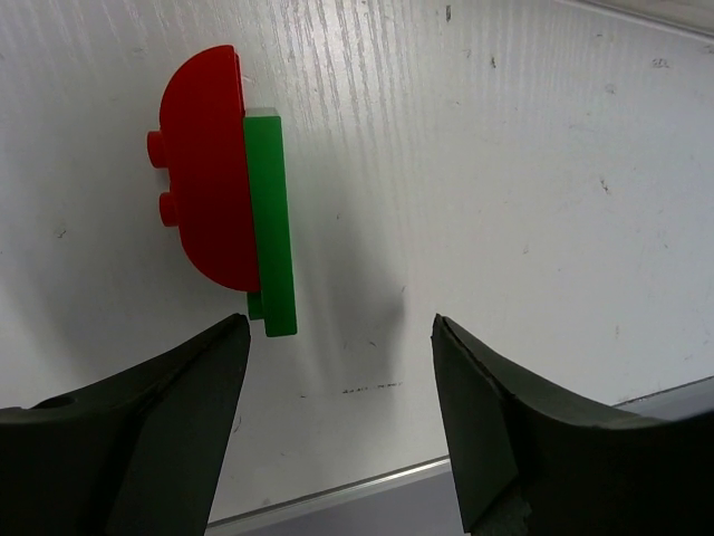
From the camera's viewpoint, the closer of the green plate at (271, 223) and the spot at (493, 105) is the green plate at (271, 223).
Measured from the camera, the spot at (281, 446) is 0.19 m away.
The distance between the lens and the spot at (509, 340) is 0.20 m.
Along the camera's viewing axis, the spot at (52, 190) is 0.13 m out.
